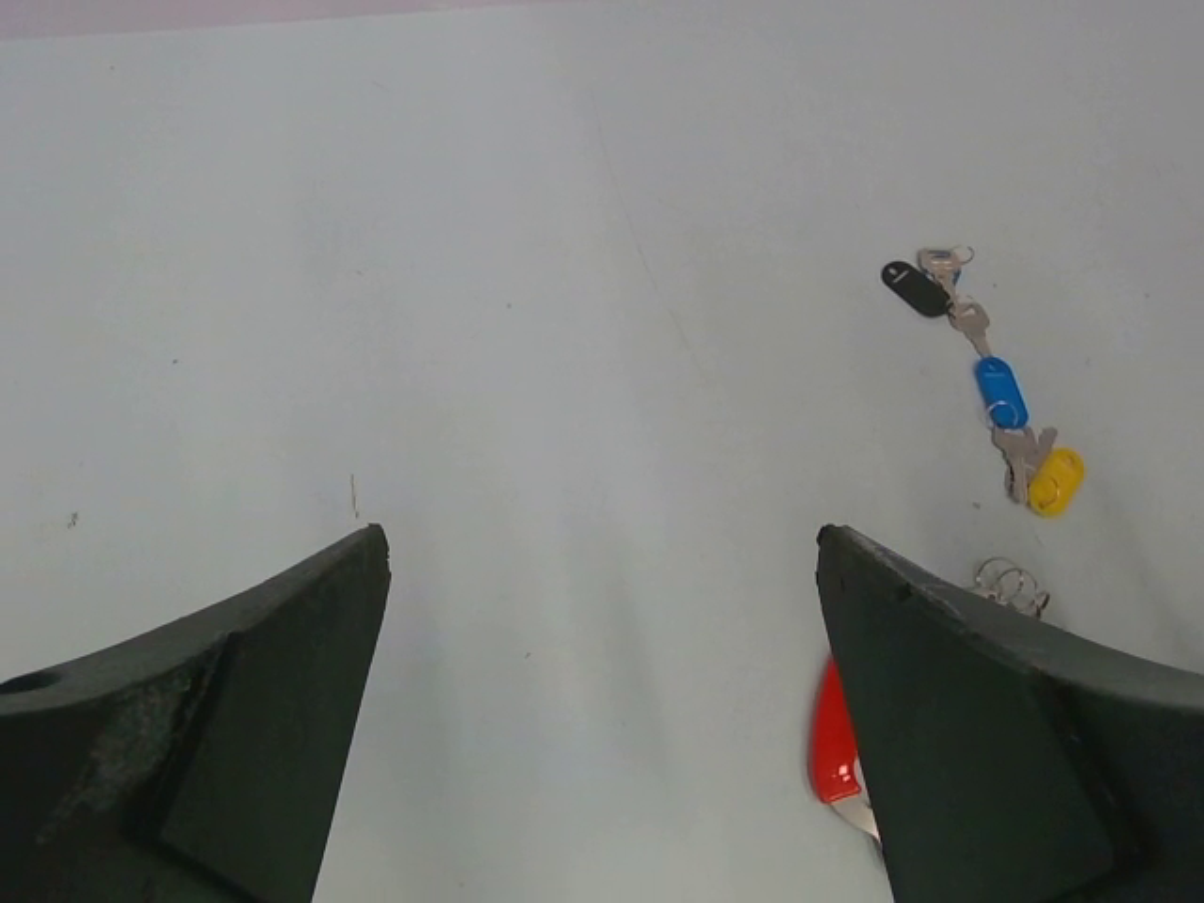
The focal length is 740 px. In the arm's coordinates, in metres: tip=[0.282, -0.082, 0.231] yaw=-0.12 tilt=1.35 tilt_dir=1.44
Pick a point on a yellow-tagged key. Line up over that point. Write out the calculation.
Yellow-tagged key: pixel (1056, 484)
Where the gripper would land: (580, 706)
Error right in the image ≈ 0.261 m
Error up in the image ≈ 0.116 m
Image right, in the arm's axes = (cos(yaw), sin(yaw)) = (cos(-0.12), sin(-0.12)) = (0.993, -0.120)
Image up, in the arm's axes = (-sin(yaw), cos(yaw)) = (0.120, 0.993)
Move = error right × image right + error up × image up = 0.261 × (0.993, -0.120) + 0.116 × (0.120, 0.993) = (0.273, 0.084) m
Goal = tip + move = (0.282, -0.082) + (0.273, 0.084) = (0.555, 0.002) m
Length of the move = √(0.273² + 0.084²) = 0.286 m
Lined up already (within 0.02 m)? 0.286 ≥ 0.02, so no
